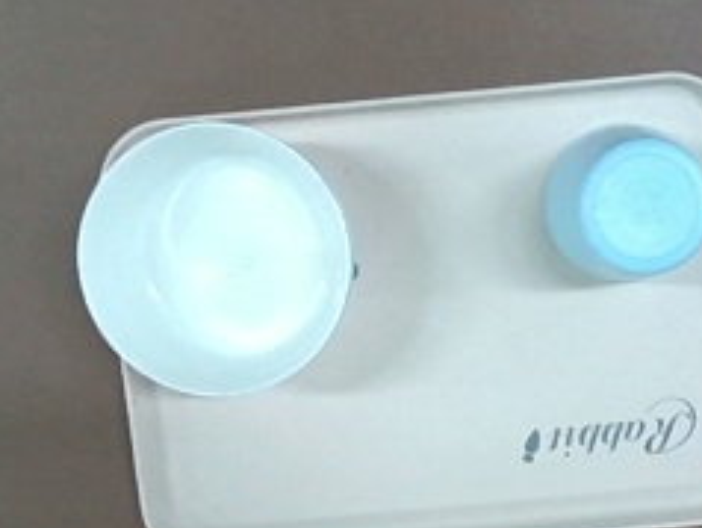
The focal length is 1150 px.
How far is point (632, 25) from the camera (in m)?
0.544
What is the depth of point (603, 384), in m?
0.565
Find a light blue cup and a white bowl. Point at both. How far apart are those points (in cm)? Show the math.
Light blue cup: at (629, 207), depth ≈ 46.2 cm
White bowl: at (210, 240), depth ≈ 53.6 cm
Difference in the image plane ≈ 18.6 cm
Depth difference = 53.6 - 46.2 = 7.4 cm
Distance = sqrt(difference in the image plane^2 + depth difference^2) = sqrt(18.6^2 + 7.4^2) = 20.0 cm
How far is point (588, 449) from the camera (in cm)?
56.9
